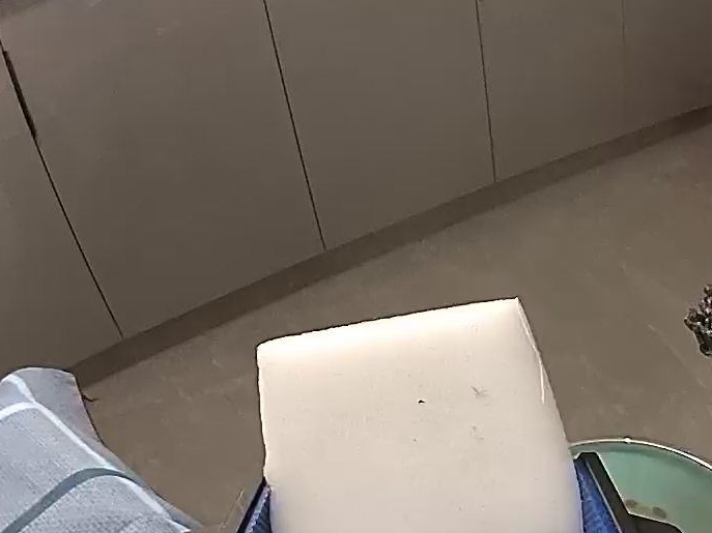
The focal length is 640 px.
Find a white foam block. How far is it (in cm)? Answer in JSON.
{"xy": [418, 456], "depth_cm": 11.2}
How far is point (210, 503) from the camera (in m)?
0.903
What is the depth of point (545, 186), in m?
1.471
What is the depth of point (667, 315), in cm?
108.8
